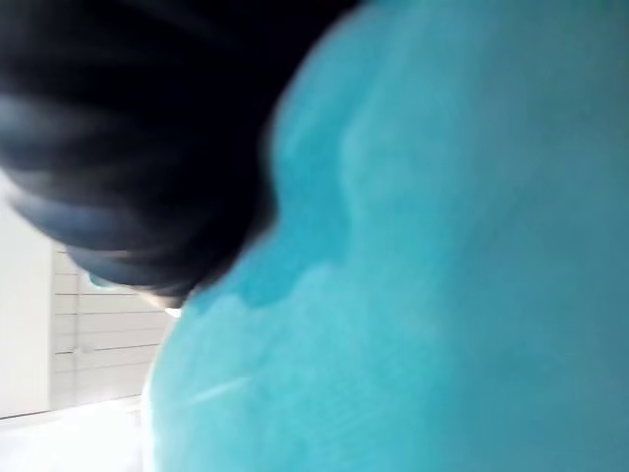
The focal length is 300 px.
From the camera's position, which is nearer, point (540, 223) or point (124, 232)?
point (540, 223)

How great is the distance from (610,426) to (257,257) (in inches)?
2.52

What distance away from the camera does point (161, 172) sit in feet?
0.199

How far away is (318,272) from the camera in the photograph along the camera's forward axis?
63mm

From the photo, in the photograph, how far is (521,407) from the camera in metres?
0.045

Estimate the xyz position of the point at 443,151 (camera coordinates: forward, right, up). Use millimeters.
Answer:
(52, 24, 17)

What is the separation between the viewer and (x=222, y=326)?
69 millimetres

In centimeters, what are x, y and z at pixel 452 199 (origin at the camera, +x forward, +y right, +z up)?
(5.1, 2.5, 0.9)

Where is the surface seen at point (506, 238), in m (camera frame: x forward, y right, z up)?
(0.046, 0.031, 0.002)

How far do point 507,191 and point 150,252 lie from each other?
74mm

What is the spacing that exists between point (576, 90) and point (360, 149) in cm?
3.3

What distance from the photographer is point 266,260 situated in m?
0.069

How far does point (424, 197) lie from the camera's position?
0.176 feet

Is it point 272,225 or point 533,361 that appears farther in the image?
point 272,225

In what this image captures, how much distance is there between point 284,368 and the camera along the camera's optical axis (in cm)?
6.1

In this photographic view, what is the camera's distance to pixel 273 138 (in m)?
0.068

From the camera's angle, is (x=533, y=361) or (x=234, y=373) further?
(x=234, y=373)

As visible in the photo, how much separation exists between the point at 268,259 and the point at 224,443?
0.044 metres

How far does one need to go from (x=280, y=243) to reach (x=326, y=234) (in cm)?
1.1

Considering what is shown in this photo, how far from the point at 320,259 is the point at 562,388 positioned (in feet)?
0.143

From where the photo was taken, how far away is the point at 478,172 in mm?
50
